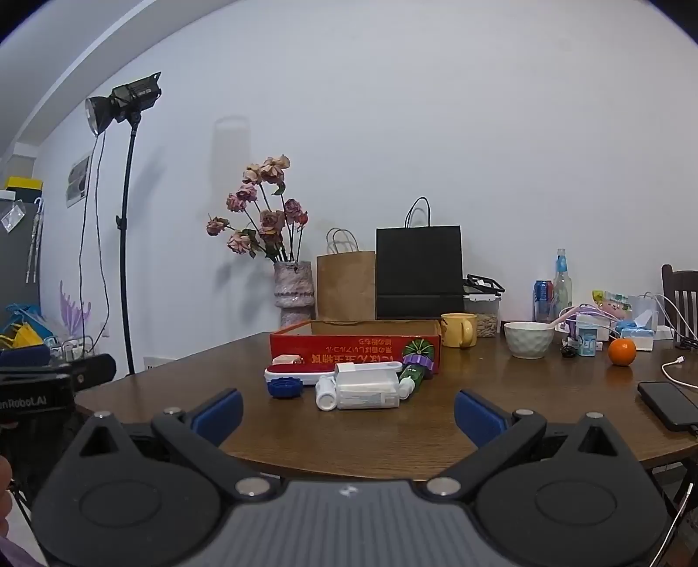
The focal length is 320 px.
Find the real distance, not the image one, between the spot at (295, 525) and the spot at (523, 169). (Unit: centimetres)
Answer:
113.4 cm
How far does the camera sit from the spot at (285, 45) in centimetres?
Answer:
103.6 cm
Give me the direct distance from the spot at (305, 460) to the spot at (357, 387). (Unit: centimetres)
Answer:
14.5 cm
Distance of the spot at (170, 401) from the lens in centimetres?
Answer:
44.2 cm
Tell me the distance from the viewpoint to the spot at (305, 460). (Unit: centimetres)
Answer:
29.3 cm
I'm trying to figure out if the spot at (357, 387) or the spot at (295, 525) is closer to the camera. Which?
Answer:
The spot at (295, 525)
